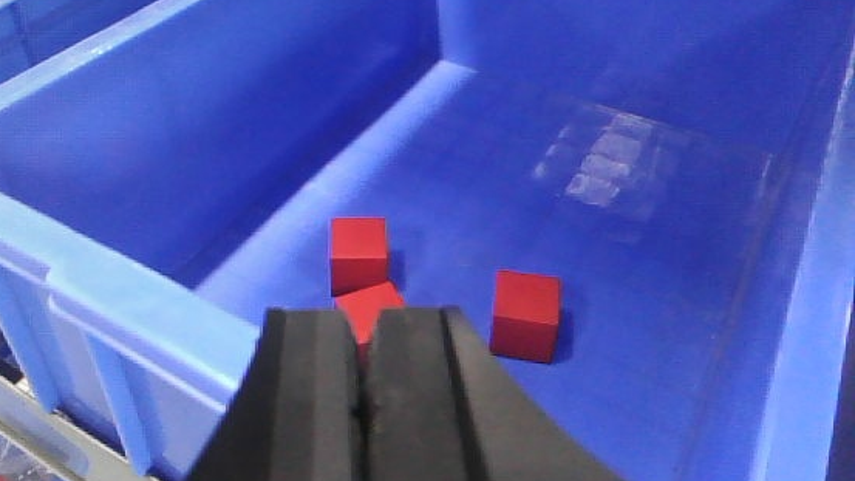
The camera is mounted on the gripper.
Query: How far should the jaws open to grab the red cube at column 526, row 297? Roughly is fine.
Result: 4 centimetres
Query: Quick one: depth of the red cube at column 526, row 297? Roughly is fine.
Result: 43 centimetres
